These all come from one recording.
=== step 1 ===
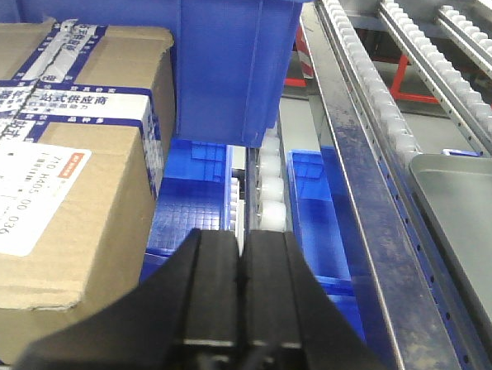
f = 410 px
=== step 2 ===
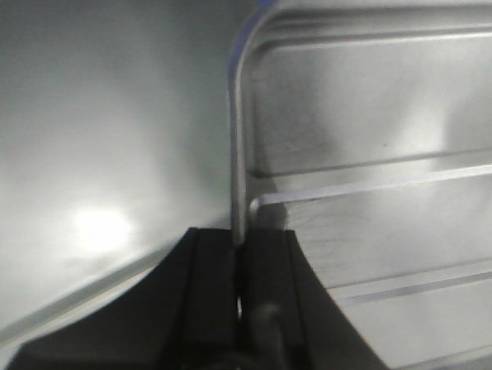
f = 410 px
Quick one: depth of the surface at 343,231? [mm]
155
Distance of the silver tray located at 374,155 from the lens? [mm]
141
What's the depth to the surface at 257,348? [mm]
74
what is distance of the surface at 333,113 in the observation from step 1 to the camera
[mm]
475
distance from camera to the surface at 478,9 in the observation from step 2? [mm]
113
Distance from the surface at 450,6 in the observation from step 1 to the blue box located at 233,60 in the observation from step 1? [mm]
633
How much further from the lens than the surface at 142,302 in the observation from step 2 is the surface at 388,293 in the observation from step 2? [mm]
100
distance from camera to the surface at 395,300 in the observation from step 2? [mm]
180
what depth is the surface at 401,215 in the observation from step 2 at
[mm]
155
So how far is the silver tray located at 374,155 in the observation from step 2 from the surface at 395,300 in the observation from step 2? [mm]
74
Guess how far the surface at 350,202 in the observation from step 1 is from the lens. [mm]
352
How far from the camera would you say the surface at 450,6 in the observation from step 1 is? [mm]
779
